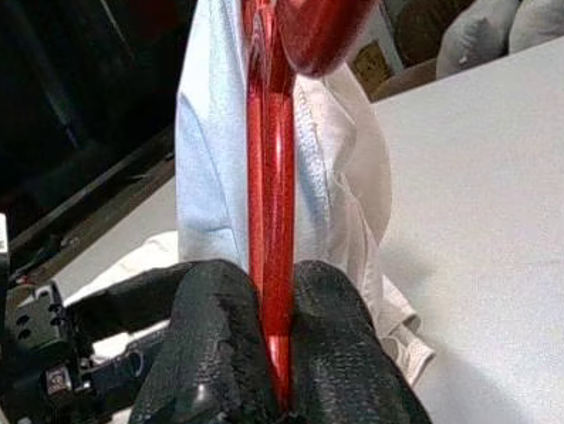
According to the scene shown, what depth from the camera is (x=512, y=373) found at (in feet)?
0.947

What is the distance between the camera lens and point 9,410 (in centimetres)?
22.7

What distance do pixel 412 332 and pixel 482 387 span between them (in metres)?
0.067

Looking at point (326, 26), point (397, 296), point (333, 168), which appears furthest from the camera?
point (397, 296)

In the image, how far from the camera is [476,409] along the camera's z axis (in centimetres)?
27.8

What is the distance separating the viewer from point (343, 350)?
67mm

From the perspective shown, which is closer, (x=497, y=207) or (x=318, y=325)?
(x=318, y=325)

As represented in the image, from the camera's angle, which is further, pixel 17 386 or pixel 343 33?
pixel 17 386

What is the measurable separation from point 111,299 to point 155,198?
73.5 cm

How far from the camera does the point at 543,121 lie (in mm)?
537

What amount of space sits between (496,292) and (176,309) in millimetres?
312

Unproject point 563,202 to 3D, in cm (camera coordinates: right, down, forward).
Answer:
(18.8, -0.5, 40.5)

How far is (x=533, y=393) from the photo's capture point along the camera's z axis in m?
0.272

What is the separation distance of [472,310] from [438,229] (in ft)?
0.372

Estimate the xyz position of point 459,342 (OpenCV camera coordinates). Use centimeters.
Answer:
(9.8, 7.3, 32.6)

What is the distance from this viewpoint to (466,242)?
415 millimetres

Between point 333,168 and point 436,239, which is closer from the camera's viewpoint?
point 333,168

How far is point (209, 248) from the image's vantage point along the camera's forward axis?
0.663ft

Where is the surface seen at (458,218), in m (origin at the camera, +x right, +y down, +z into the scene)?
(0.133, 0.006, 0.452)

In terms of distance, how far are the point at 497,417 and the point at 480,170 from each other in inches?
11.07

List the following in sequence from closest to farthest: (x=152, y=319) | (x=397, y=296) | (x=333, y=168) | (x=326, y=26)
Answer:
(x=326, y=26)
(x=333, y=168)
(x=152, y=319)
(x=397, y=296)

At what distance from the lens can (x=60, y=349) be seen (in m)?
0.233
